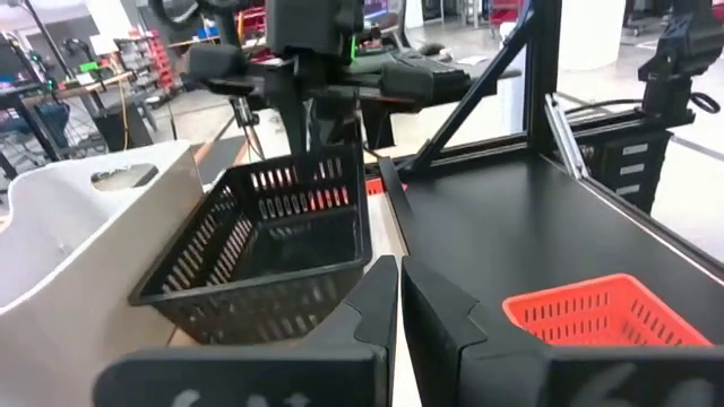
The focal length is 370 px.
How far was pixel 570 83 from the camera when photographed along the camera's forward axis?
3.410 meters

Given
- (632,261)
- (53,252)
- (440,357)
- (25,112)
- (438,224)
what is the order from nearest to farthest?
1. (440,357)
2. (53,252)
3. (632,261)
4. (438,224)
5. (25,112)

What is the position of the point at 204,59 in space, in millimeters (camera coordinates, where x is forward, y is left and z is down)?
(271, 120, -110)

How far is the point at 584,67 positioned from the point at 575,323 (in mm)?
4142

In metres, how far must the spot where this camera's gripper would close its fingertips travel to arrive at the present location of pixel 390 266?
0.015

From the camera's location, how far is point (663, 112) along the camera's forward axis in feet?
2.085

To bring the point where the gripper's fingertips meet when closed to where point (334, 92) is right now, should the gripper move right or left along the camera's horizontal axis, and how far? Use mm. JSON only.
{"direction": "left", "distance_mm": 34}

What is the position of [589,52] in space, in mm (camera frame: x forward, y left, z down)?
(3542, -2194, -1508)

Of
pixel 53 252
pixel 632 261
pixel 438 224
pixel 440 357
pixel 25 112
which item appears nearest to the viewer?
pixel 440 357

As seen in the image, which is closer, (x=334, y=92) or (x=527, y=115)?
(x=334, y=92)

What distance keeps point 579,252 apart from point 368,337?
1.437ft

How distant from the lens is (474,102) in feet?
1.989

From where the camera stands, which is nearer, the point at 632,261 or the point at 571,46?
the point at 632,261

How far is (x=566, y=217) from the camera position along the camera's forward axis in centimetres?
48.1

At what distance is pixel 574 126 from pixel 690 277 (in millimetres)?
388

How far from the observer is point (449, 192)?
58.7cm

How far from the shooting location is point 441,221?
525mm

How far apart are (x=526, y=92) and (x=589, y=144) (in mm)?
153

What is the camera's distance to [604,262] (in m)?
0.401

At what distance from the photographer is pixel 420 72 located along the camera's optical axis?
0.281m

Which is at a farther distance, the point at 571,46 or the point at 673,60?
the point at 571,46

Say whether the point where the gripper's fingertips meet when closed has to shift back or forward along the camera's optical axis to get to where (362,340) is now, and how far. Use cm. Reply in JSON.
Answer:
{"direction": "back", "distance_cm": 5.1}

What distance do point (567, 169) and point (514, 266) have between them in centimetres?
25.6

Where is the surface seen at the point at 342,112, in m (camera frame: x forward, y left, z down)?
(0.298, 0.019, -0.077)

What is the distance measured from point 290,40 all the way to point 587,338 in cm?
34.6

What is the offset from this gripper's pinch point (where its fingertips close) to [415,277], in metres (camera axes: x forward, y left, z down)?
(-0.022, -0.002, -0.002)

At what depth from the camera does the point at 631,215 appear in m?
0.460
